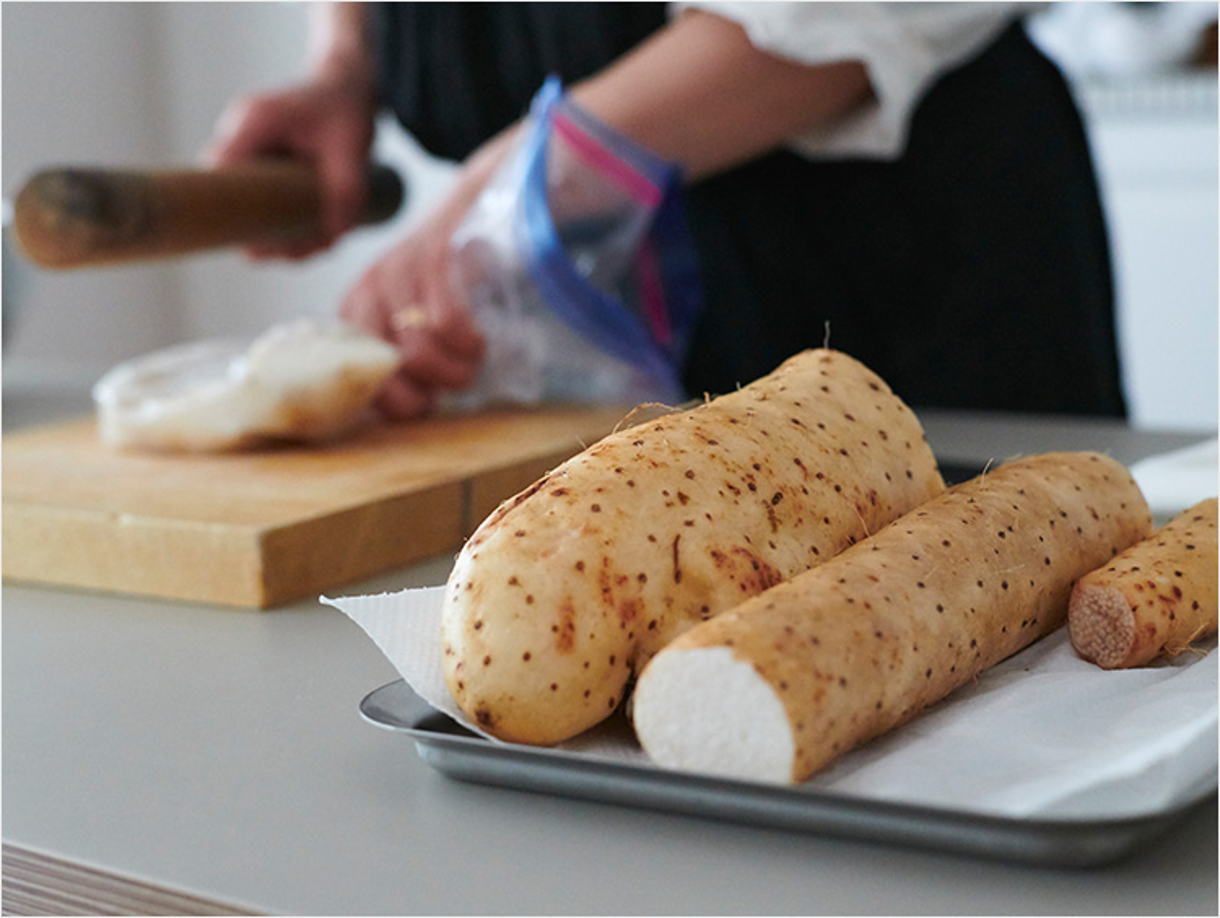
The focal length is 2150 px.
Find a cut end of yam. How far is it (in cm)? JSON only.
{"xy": [713, 716], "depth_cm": 76.0}
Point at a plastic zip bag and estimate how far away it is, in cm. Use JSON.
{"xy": [578, 267], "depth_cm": 132.2}
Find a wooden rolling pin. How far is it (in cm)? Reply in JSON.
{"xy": [176, 210], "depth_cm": 131.9}
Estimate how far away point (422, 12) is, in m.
1.546
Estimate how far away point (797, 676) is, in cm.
75.8
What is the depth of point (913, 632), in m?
0.794
